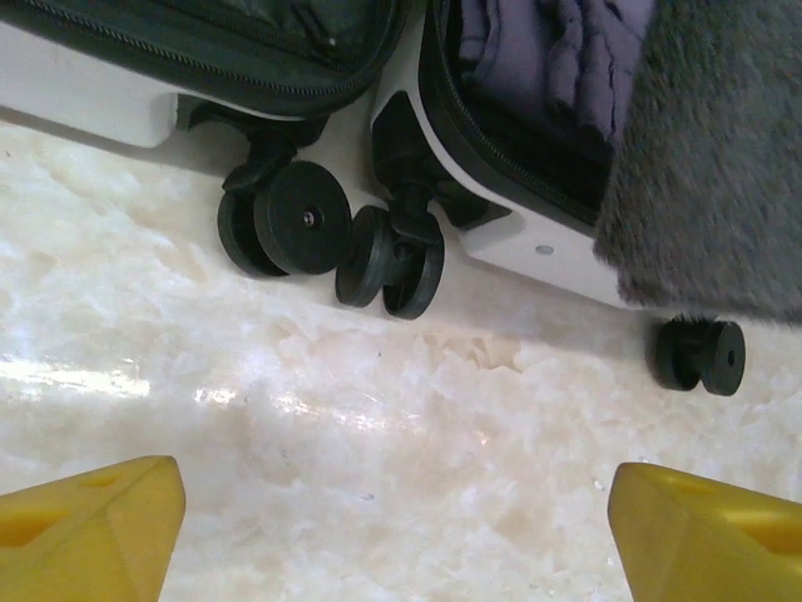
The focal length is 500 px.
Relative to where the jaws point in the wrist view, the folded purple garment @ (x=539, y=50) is 80 millimeters up.
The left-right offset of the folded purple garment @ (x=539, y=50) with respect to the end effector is 80 millimeters to the right.
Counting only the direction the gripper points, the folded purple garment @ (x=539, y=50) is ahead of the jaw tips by 242 millimeters.
